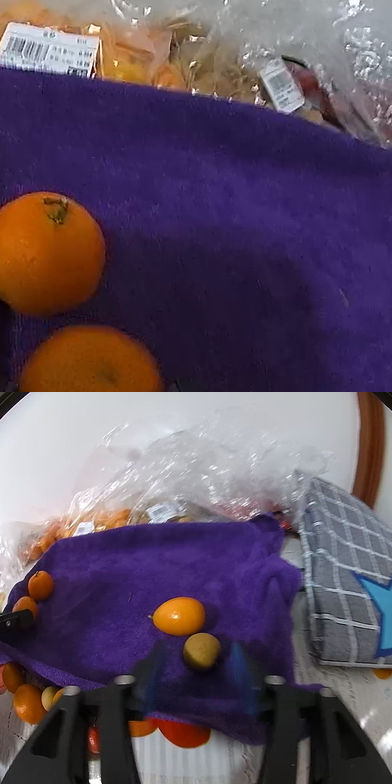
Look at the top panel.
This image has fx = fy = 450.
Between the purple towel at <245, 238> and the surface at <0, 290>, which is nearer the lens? the surface at <0, 290>
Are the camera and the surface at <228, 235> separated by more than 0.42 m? nope
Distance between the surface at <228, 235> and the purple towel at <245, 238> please approx. 0.01 m
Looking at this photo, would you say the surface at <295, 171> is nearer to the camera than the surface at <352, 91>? yep
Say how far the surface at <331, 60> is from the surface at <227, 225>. approx. 0.18 m
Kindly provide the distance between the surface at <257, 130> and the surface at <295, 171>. approx. 0.04 m
